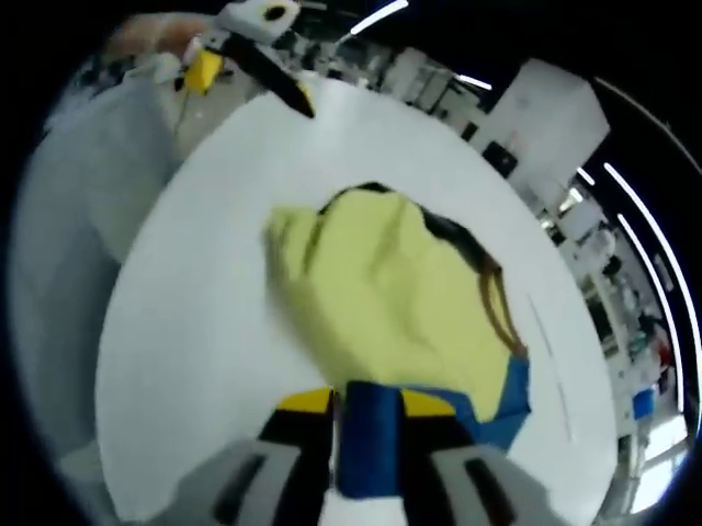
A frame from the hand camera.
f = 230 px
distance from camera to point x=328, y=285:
149 mm
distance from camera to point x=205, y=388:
112 mm
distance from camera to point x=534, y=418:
197 mm
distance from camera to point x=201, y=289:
146 mm
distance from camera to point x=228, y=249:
174 mm
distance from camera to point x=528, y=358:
240 mm
